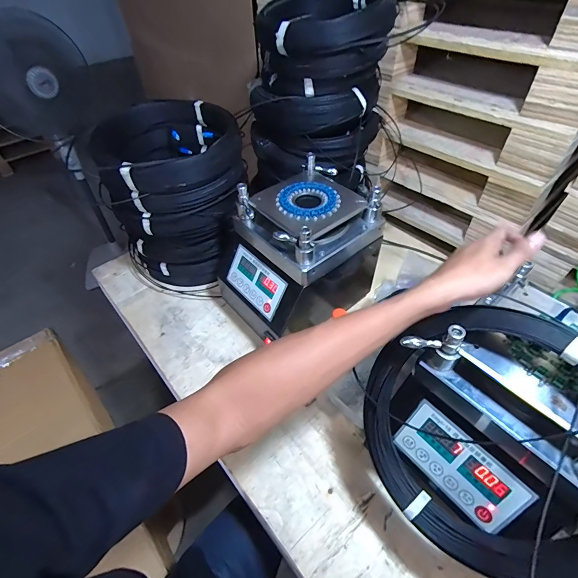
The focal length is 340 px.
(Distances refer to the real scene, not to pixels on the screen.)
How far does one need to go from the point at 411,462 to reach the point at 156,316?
2.036ft

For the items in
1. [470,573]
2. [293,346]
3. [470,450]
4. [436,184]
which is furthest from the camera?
[436,184]

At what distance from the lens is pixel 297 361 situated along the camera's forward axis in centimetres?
34.2

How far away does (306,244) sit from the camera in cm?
55.0

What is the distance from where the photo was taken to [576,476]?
348 mm

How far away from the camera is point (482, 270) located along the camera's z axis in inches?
14.31

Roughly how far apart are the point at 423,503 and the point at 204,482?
98.2 centimetres

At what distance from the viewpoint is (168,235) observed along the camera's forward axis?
740 millimetres

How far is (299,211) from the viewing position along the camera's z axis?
601 millimetres

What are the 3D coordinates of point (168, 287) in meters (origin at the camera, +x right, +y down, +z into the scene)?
(-0.312, -0.003, 0.869)

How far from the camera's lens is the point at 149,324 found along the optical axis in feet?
2.614

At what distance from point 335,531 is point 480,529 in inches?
8.08

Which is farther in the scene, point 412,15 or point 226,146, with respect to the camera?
point 412,15

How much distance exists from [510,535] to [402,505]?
123mm

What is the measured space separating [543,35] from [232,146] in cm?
68.1

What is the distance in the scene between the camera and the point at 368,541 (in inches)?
19.91

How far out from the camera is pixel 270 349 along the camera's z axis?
0.347m

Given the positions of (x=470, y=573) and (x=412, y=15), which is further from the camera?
(x=412, y=15)

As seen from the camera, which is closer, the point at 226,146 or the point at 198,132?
the point at 226,146

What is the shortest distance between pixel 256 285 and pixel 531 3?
0.807 meters

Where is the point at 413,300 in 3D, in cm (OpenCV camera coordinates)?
(13.0, 1.2, 35.2)

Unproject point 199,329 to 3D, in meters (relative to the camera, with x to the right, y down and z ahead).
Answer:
(-0.207, 0.094, 0.781)

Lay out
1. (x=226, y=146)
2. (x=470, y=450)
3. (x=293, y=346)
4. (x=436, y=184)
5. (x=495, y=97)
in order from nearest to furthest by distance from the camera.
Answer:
(x=293, y=346) → (x=470, y=450) → (x=226, y=146) → (x=495, y=97) → (x=436, y=184)
